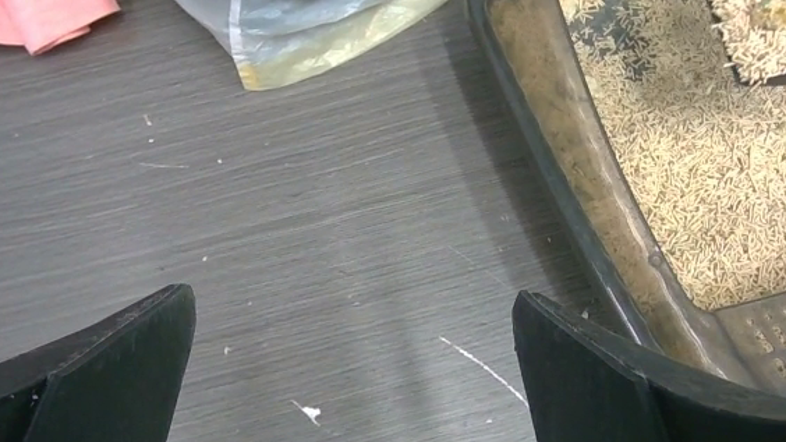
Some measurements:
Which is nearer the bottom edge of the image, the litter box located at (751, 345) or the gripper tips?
The litter box located at (751, 345) is nearer the bottom of the image than the gripper tips.
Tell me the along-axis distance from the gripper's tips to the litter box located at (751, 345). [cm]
About 5.3 cm.
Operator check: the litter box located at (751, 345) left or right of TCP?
Right, that's it.
